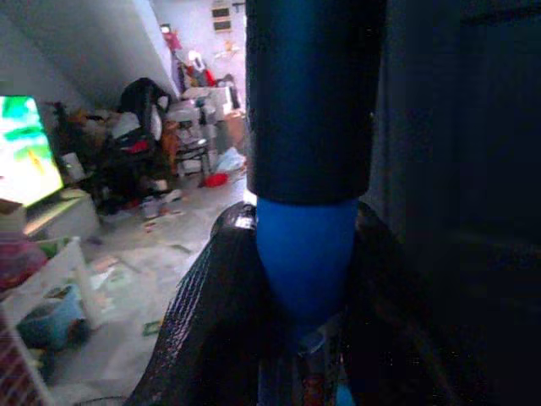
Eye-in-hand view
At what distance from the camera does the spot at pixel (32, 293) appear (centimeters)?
108.8 centimeters
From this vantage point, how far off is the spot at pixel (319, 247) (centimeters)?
6.3 centimeters
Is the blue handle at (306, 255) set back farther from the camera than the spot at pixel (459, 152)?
No
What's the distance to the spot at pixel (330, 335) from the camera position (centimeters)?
7.2 centimeters
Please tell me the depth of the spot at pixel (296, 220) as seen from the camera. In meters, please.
0.062 meters
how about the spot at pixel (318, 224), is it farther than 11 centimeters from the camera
No
